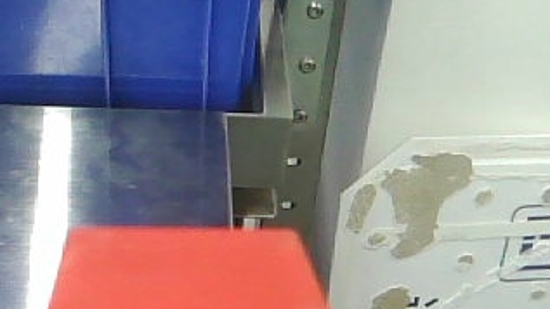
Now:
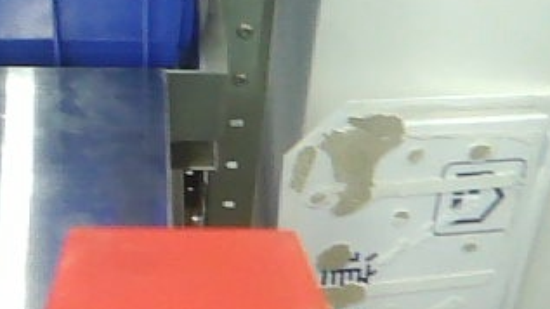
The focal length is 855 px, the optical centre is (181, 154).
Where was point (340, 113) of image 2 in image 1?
[405, 151]
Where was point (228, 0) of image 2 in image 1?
[290, 33]
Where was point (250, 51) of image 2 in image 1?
[312, 86]
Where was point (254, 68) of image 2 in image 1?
[315, 104]
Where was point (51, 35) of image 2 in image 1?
[102, 73]
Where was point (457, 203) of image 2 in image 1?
[526, 248]
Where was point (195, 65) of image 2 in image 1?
[256, 108]
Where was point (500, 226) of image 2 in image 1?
out of view
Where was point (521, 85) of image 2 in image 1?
out of view
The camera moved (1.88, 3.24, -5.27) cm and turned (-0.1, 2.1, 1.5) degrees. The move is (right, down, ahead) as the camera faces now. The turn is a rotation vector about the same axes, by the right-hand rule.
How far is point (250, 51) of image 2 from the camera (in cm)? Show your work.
Match in image 1: (312, 86)
Lens distortion: small
Without the rotation = (312, 86) rotated by (0.1, -2.1, -1.5) degrees = (278, 82)
Parallax in y = 82 − 51 = 31 px
Pixels from centre = 82 − 154 = -72 px
Depth = (focal length × move down − pixels from centre × move ahead) / parallax = (855 × 3.24 − (-72) × (-5.27)) / 31 = (2770.2 − 379.44) / 31 = 2390.76 / 31 = 77.1 cm
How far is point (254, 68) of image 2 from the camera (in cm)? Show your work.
Match in image 1: (315, 104)
Lens distortion: small
Without the rotation = (315, 104) rotated by (0.1, -2.1, -1.5) degrees = (282, 100)
Parallax in y = 100 − 68 = 32 px
Pixels from centre = 100 − 154 = -54 px
Depth = (focal length × move down − pixels from centre × move ahead) / parallax = (855 × 3.24 − (-54) × (-5.27)) / 32 = (2770.2 − 284.58) / 32 = 2485.62 / 32 = 77.7 cm
